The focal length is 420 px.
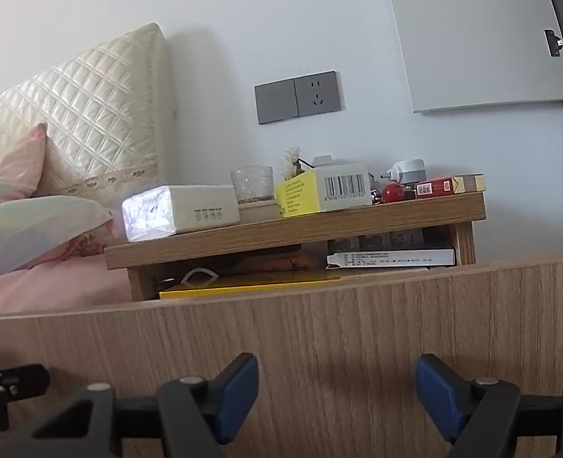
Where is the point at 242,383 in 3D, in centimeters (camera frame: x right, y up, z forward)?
(-1.2, -4.3, 11.3)

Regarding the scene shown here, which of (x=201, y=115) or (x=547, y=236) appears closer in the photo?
(x=547, y=236)

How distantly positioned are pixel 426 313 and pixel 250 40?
33.12 inches

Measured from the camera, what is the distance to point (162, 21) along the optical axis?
2.936 ft

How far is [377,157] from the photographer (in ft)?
2.619

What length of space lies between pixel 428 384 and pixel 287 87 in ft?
2.612

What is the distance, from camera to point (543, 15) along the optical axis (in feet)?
2.167

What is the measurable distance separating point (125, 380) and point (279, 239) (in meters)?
0.232

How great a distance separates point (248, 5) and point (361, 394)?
899 millimetres

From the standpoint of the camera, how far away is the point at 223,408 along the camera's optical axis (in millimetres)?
95

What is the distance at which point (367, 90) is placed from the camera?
31.28 inches

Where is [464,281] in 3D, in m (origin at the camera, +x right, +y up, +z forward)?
(0.061, -0.017, 0.132)

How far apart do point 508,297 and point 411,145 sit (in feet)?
2.294

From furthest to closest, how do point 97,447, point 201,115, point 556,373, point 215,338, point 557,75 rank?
1. point 201,115
2. point 557,75
3. point 215,338
4. point 556,373
5. point 97,447

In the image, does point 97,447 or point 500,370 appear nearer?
point 97,447

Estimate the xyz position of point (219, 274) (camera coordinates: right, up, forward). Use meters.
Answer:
(-0.074, -0.053, 0.503)

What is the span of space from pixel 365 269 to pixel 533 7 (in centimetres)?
69.8

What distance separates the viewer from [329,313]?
146mm

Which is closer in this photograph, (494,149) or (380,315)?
(380,315)

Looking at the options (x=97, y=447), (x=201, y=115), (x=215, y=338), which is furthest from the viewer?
(x=201, y=115)

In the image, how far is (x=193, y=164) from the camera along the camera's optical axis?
888 millimetres

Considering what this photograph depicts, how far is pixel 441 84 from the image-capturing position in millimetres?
738

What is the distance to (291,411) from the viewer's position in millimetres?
153
